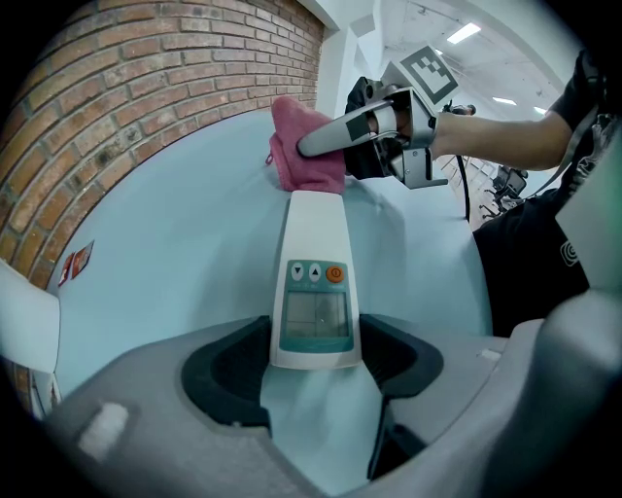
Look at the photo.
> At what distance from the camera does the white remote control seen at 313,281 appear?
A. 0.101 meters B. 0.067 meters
A. 0.101 meters
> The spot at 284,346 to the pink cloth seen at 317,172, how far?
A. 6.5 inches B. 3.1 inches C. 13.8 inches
A. 6.5 inches
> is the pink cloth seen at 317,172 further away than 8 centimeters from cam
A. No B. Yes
B. Yes
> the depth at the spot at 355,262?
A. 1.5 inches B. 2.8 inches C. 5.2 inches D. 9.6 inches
C. 5.2 inches
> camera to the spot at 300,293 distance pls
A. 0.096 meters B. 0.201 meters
A. 0.096 meters
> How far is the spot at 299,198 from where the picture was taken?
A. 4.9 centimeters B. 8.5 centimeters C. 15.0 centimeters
C. 15.0 centimeters
